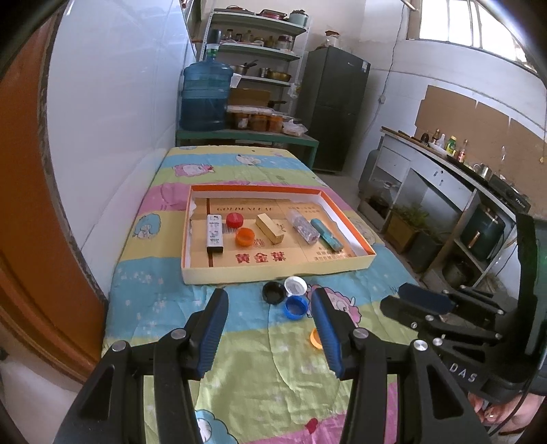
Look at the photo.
camera-to-spot at pixel (387, 226) distance: 139.1 centimetres
the spot at pixel (242, 281) distance from lens: 27.0 centimetres
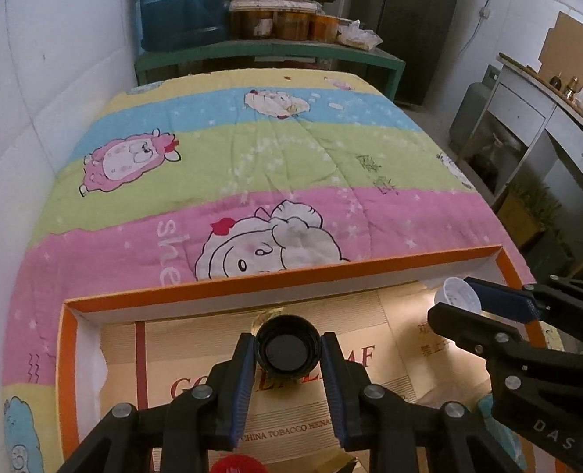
camera-to-spot at pixel (256, 48) distance: 60.7 centimetres
the spot at pixel (127, 446) distance from lens: 4.4 centimetres
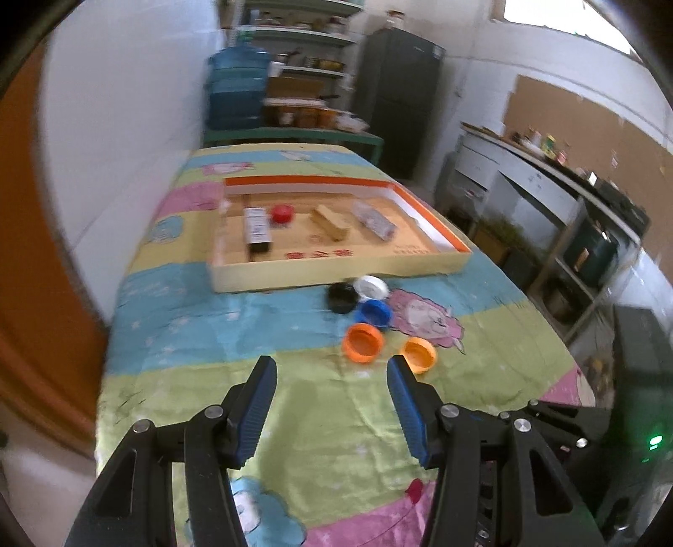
camera-to-spot at pixel (401, 409) distance: 9.5 centimetres
the spot at pixel (521, 423) distance from lens: 6.1 centimetres
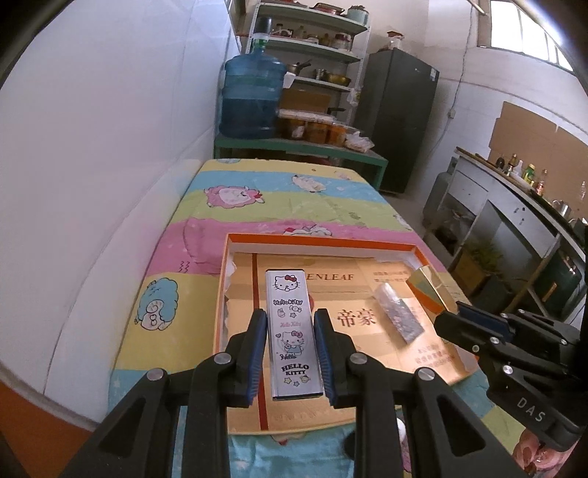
camera-to-spot at pixel (463, 334) distance: 10.5 centimetres
the spot at pixel (328, 448) distance from lens: 13.5 centimetres
